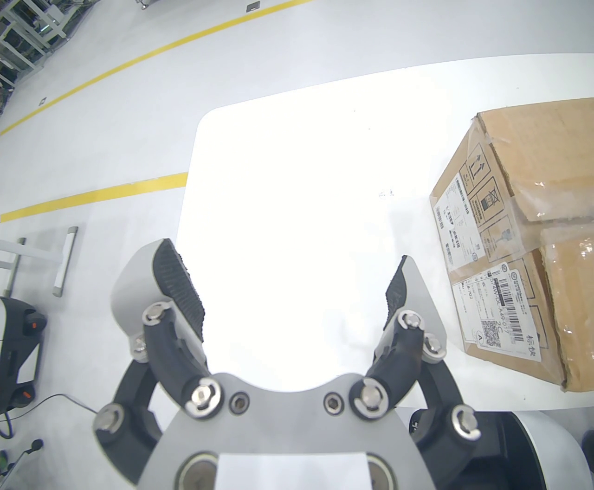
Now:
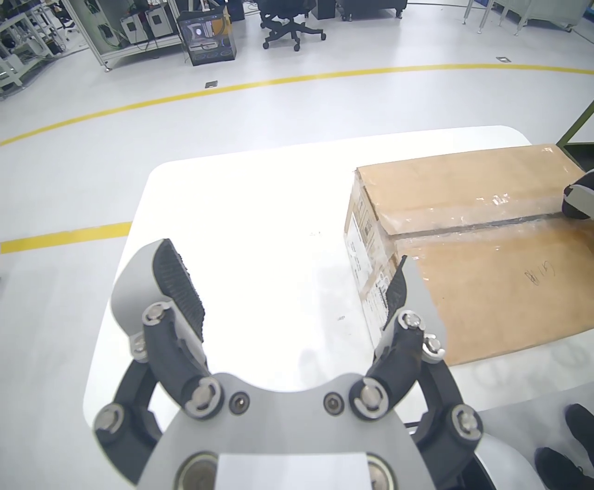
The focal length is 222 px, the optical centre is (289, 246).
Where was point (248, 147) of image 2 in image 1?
[299, 81]
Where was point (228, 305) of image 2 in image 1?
[289, 274]
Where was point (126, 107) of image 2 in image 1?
[167, 46]
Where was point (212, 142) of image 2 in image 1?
[258, 77]
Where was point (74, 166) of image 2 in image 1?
[126, 117]
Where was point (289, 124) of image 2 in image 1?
[348, 47]
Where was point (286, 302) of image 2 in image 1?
[354, 276]
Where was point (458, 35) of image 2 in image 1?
out of view
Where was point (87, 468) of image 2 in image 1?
hidden
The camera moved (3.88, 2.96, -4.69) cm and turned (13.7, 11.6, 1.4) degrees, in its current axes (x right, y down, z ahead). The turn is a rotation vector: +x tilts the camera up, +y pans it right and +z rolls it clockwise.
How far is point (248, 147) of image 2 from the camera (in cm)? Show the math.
Match in image 1: (299, 81)
Lens distortion: small
With the camera's turn undone = (299, 81) rotated by (-13.7, -11.6, -1.4) degrees = (252, 151)
Shift in x = 252 - 248 = 4 px, too small to triangulate
Estimated depth ~ 150.9 cm
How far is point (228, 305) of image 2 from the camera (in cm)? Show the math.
Match in image 1: (289, 274)
Lens distortion: small
With the camera's turn undone = (289, 274) rotated by (-13.7, -11.6, -1.4) degrees = (243, 333)
Shift in y = 333 - 305 = 28 px
Pixels from centre = 333 - 246 = 87 px
Depth = (focal length * move down - pixels from centre * move ahead) / shift = (222 * 2.96 - 87 * (-4.69)) / 28 = (657.12 - (-408.03)) / 28 = 1065.15 / 28 = 38.0 cm
